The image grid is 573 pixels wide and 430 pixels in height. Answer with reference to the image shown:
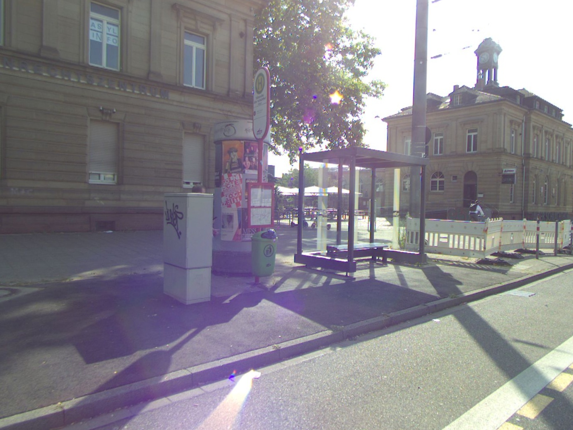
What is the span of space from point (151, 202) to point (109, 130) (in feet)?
9.26

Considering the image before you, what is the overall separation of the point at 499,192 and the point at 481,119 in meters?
6.54

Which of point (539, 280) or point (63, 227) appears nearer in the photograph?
point (539, 280)

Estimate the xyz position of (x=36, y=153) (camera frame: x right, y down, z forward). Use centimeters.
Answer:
(-775, -183, 1264)

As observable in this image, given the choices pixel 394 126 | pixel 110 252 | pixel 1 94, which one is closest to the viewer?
pixel 110 252

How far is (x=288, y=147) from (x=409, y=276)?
2897cm

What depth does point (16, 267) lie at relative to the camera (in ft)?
24.6

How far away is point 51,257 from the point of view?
28.1 feet

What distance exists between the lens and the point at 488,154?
37.0m

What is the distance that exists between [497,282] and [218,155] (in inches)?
232

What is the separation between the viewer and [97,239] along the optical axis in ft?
38.9

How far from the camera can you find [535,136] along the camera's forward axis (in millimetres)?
39708

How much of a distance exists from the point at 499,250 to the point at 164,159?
1173 centimetres

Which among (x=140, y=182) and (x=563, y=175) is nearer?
(x=140, y=182)

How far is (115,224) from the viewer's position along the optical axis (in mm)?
14224

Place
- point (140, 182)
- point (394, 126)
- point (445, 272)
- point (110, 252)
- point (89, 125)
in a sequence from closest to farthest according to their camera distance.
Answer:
point (445, 272) < point (110, 252) < point (89, 125) < point (140, 182) < point (394, 126)

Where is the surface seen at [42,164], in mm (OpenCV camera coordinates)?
(-7625, -1517, 12767)

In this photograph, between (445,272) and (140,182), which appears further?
(140,182)

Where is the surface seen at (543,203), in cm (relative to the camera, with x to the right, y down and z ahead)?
(2539, -109, 4130)

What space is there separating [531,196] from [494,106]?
924 centimetres

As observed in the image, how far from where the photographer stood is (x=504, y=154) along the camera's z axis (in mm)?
36218

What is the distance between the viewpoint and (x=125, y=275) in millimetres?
7325

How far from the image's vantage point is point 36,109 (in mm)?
12648
